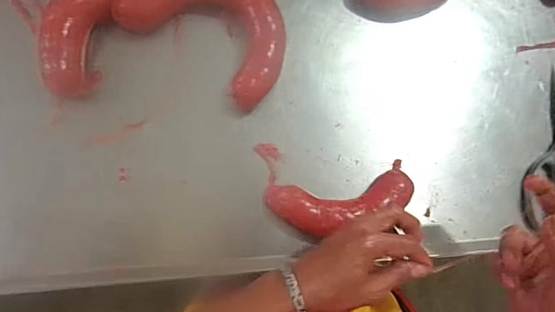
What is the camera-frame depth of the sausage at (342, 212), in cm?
44.8
